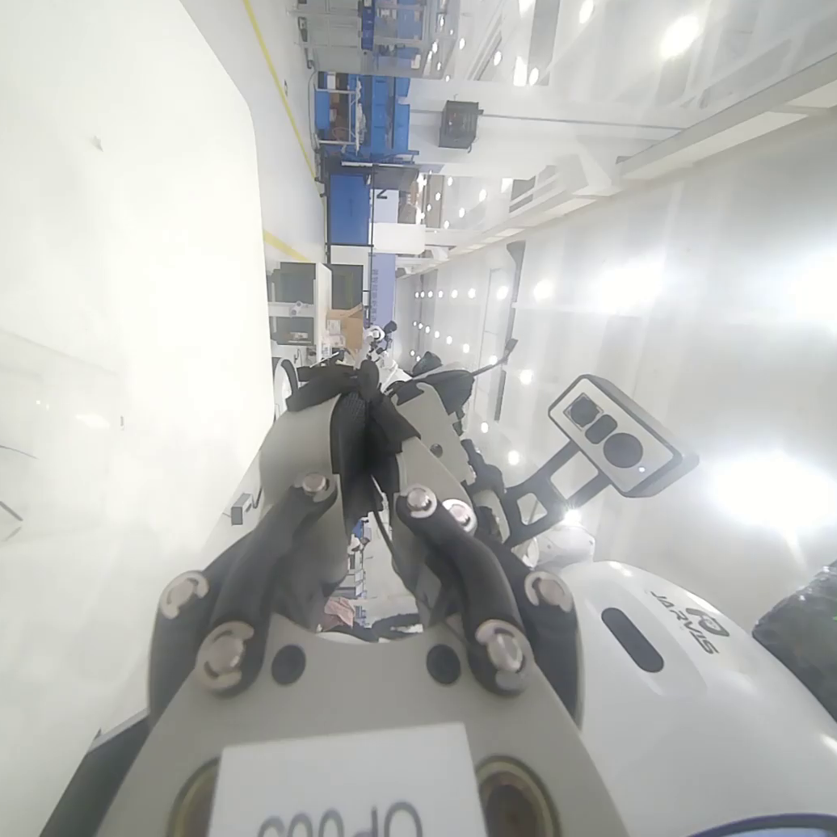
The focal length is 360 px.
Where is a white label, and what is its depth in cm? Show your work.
Location: (411, 782)
Endpoints: (218, 780), (475, 780)
Apparent span = 475 − 218 = 257 px
Real span ≈ 3.5 cm
Depth = focal length × real span ÷ apparent span = 360 × 3.5 ÷ 257 = 4.9 cm
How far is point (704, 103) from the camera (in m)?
3.599
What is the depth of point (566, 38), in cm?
433.3
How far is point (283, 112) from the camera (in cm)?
336.6
